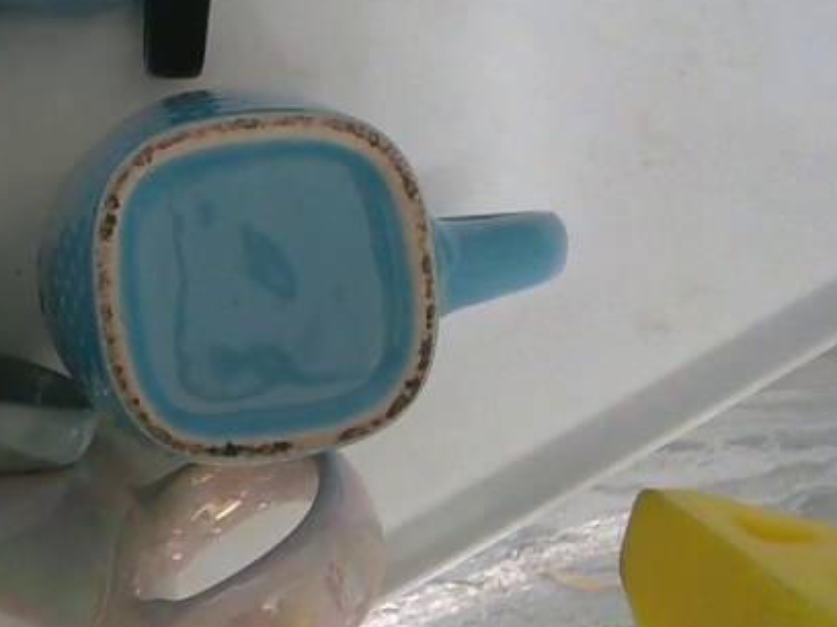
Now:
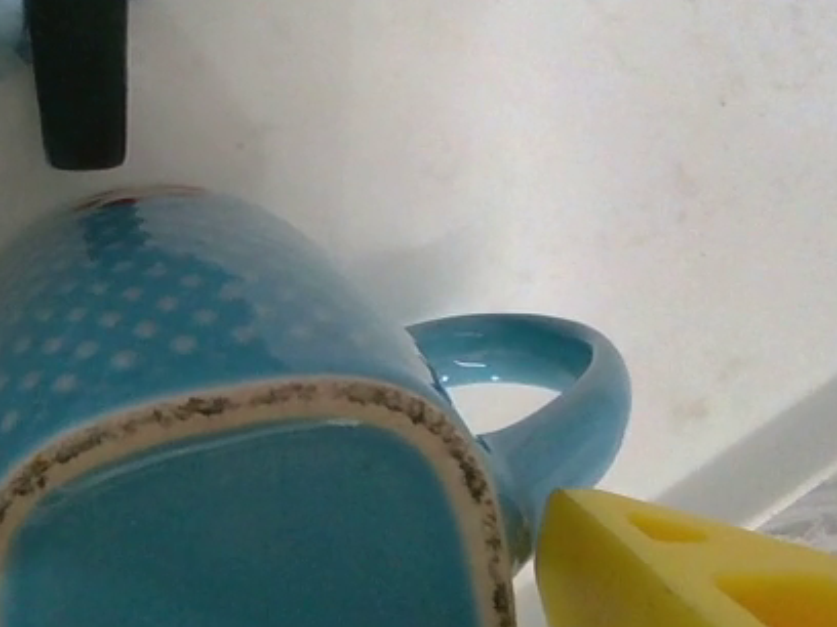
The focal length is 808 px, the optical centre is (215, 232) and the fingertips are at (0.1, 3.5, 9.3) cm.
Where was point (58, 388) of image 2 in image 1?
[158, 126]
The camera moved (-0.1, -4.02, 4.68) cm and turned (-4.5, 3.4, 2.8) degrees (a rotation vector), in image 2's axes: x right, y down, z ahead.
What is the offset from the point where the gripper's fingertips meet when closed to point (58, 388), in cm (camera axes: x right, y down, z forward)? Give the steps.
In image 1: (158, 126)
Lens distortion: small
Corrected for the turn = (158, 126) rotated by (4.5, -3.4, -2.8) degrees = (102, 64)
Disparity in y = 64 − 388 = -324 px
Pixels from centre = 64 − 232 = -168 px
Depth = (focal length × move down − pixels from centre × move ahead) / disparity = (808 × (-4.02) − (-168) × 4.68) / (-324) = (-3248.16 − (-786.24)) / (-324) = -2461.92 / (-324) = 7.6 cm
Right of the camera = (x − centre x) × depth / focal length = (58 − 215) × 7.6 / 808 = -1.5 cm
Down from the camera = (y − centre y) × depth / focal length = (388 − 232) × 7.6 / 808 = 1.5 cm
Offset = (right, down, depth) − fingertips = (-1.5, 1.5, 7.6) − (0.1, 3.5, 9.3) = (-1.6, -2.0, -1.7) cm
Between the fingers? no
